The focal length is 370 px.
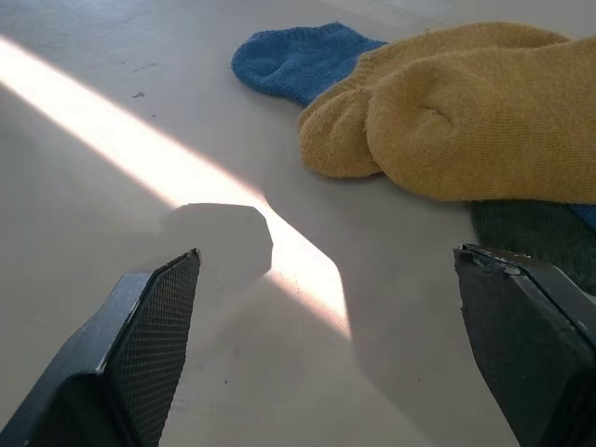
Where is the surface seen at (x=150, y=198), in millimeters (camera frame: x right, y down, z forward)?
(-70, -12, 179)

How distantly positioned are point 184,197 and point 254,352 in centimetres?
8.5

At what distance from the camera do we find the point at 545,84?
0.142 metres

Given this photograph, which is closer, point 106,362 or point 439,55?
point 106,362

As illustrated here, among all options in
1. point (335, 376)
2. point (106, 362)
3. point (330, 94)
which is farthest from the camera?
point (330, 94)

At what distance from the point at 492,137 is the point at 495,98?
15 millimetres

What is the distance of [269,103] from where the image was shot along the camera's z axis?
0.223 metres

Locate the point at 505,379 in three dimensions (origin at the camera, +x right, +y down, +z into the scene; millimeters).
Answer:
(43, 31, 73)

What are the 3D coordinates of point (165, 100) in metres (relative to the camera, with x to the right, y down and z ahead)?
(-0.079, -0.077, 0.226)

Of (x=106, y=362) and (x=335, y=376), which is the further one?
(x=335, y=376)

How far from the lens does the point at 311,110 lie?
0.603 ft

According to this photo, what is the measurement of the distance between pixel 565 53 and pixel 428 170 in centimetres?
7.5

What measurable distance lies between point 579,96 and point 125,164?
20.7cm

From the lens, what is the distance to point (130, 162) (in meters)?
0.194

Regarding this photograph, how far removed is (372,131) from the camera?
15.1 cm

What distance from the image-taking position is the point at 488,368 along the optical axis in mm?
79

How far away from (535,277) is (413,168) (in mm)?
81

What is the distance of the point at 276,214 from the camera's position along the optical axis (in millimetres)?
169

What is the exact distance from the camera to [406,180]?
14.9 centimetres

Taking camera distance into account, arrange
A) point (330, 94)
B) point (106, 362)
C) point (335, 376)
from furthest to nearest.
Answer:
point (330, 94)
point (335, 376)
point (106, 362)

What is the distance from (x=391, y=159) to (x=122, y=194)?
12.9cm

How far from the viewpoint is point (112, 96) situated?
0.747ft

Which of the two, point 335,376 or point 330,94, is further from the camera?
point 330,94
